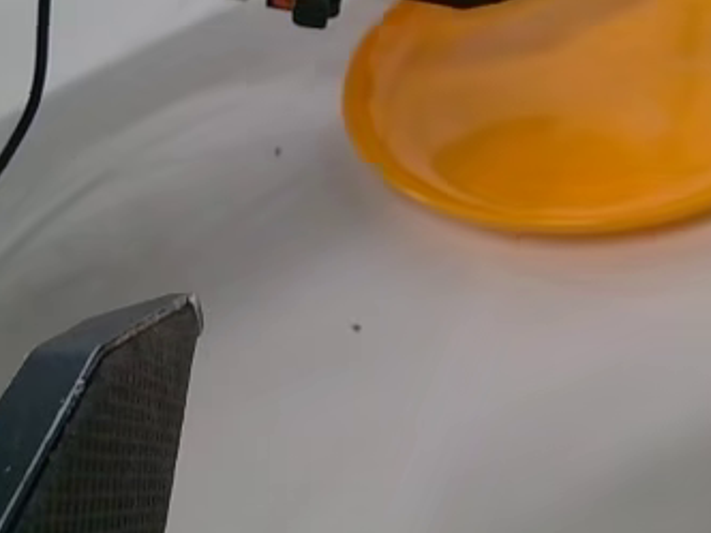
So is the surface at (450,392) further from the camera than 18cm, would you say?

Yes

Is the plate located at (639,71) out past 60cm from the camera?

No

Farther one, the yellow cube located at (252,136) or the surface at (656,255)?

No yellow cube in this image

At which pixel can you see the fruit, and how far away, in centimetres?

Not in view

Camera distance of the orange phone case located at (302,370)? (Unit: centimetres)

No orange phone case in this image

